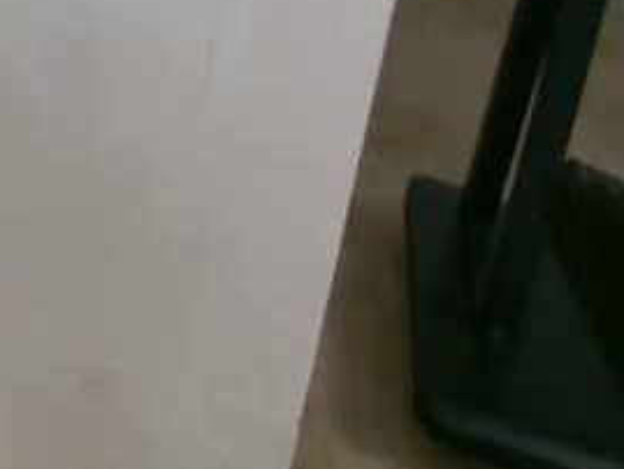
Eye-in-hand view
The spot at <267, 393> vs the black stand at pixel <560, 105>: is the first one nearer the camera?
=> yes
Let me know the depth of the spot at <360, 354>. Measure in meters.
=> approx. 1.013 meters
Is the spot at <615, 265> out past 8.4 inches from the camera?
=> no
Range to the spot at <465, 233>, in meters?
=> approx. 1.134 meters
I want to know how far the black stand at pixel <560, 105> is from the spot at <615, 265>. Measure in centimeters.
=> approx. 81.0 centimeters
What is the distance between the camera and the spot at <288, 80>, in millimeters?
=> approx. 540 millimeters
